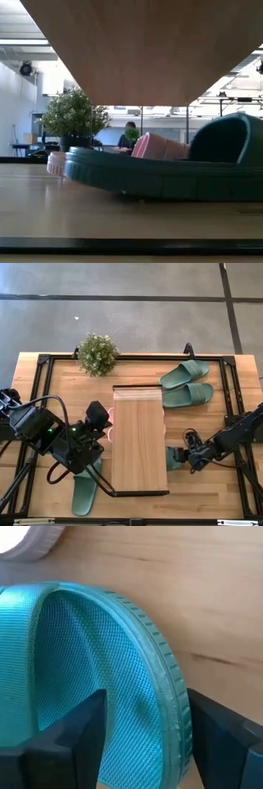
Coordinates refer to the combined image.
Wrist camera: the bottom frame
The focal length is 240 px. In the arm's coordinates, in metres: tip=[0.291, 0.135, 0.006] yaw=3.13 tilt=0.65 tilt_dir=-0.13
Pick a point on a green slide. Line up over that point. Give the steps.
Green slide: at (68, 657)
Spot straight below the gripper: (146, 698)
Error right in the image ≈ -0.045 m
Error up in the image ≈ 0.013 m
Image right, in the arm's axes = (cos(yaw), sin(yaw)) = (cos(3.13), sin(3.13)) = (-1.000, 0.012)
Image up, in the arm's axes = (-sin(yaw), cos(yaw)) = (-0.012, -1.000)
Move = error right × image right + error up × image up = -0.045 × (-1.000, 0.012) + 0.013 × (-0.012, -1.000) = (0.045, -0.014) m
New position = tip + move = (0.291, 0.135) + (0.045, -0.014) = (0.336, 0.121) m
Distance to move = √(0.045² + (-0.014)²) = 0.047 m
Already lined up (within 0.02 m)? 0.047 ≥ 0.02, so no
